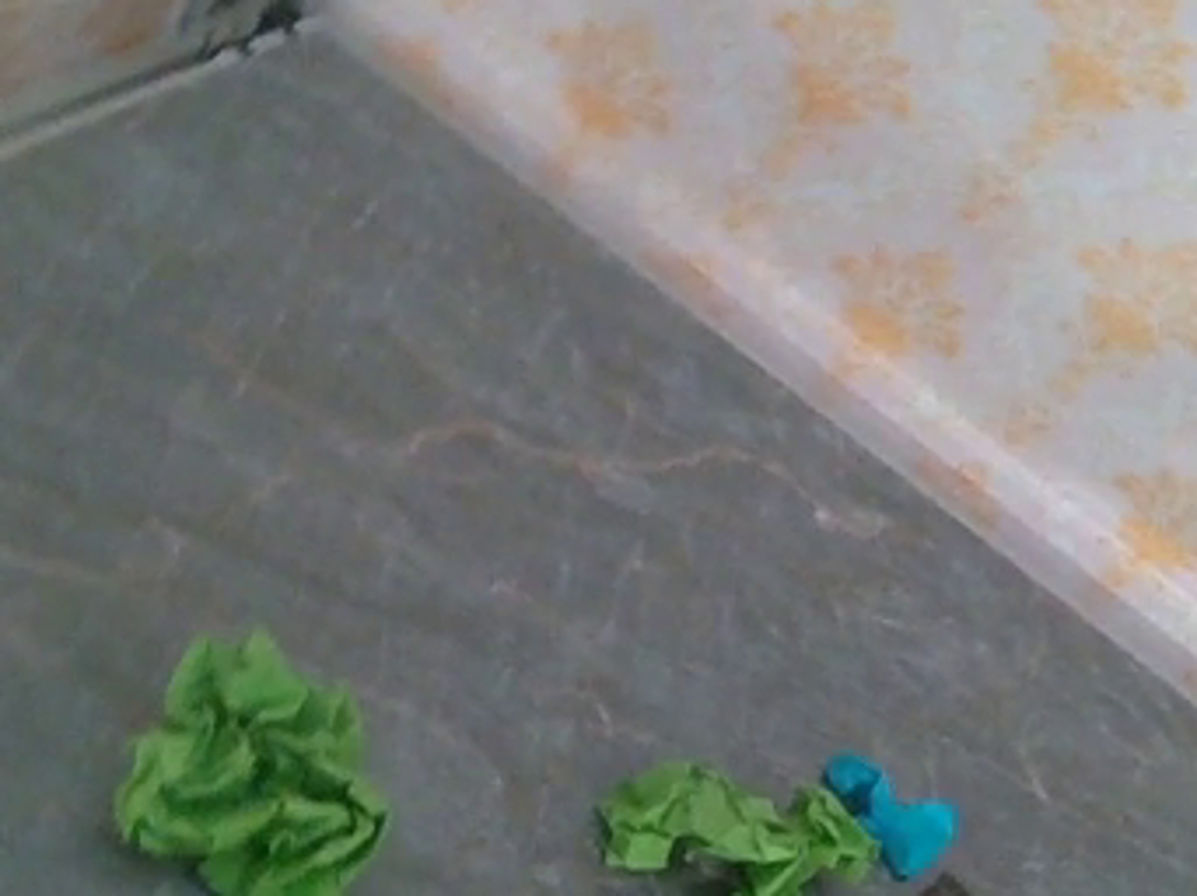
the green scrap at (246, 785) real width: 5.4 centimeters
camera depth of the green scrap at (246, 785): 29.6 centimeters
